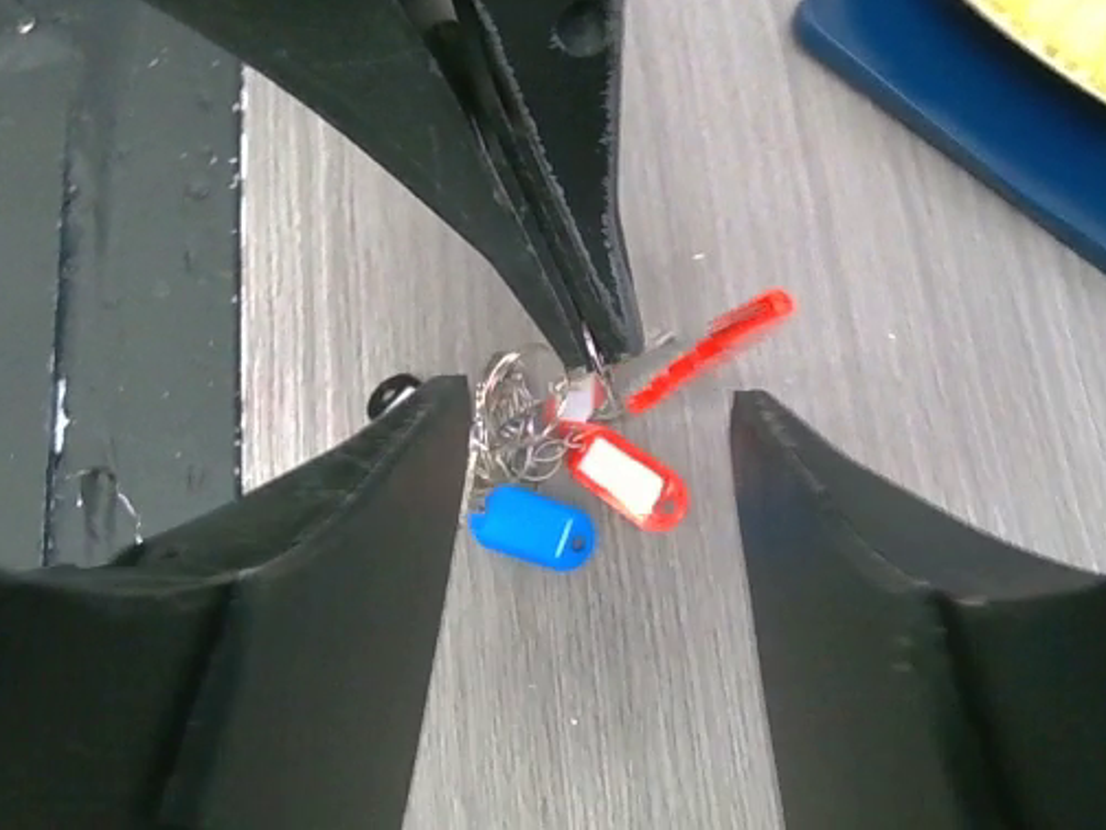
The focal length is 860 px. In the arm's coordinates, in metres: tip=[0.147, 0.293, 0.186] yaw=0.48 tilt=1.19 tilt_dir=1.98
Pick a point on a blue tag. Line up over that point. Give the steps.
Blue tag: at (516, 523)
Where the gripper would land: (527, 492)
Offset right in the image ≈ -0.003 m
Offset up in the image ≈ -0.011 m
Image right, in the arm's axes = (cos(yaw), sin(yaw)) = (cos(0.48), sin(0.48)) = (0.887, 0.462)
Image up, in the arm's axes = (-sin(yaw), cos(yaw)) = (-0.462, 0.887)
Move = offset right × image right + offset up × image up = -0.003 × (0.887, 0.462) + (-0.011) × (-0.462, 0.887) = (0.002, -0.011) m
Target = tip + move = (0.147, 0.293) + (0.002, -0.011) = (0.149, 0.282) m
Length of the move = √(0.002² + (-0.011)²) = 0.011 m
Already lined up (within 0.02 m)? 0.011 < 0.02, so yes
